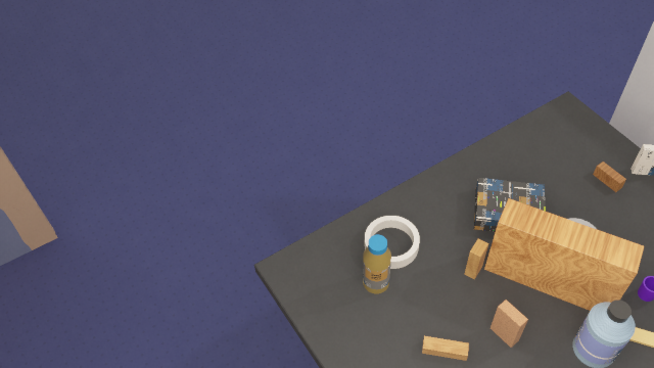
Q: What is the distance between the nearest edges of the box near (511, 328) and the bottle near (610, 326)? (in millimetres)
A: 84 mm
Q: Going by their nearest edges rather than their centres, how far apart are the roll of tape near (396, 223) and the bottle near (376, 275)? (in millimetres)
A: 9 mm
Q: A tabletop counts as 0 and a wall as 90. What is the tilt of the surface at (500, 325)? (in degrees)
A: 90 deg
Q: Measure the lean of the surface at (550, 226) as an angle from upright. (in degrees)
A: 90 deg
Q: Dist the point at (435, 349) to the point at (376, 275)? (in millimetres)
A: 146 mm
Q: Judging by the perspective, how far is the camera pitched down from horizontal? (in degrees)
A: 52 deg
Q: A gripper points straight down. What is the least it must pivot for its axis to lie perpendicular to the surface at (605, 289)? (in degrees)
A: 90 deg
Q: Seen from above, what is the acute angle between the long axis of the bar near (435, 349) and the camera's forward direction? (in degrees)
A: 76 deg
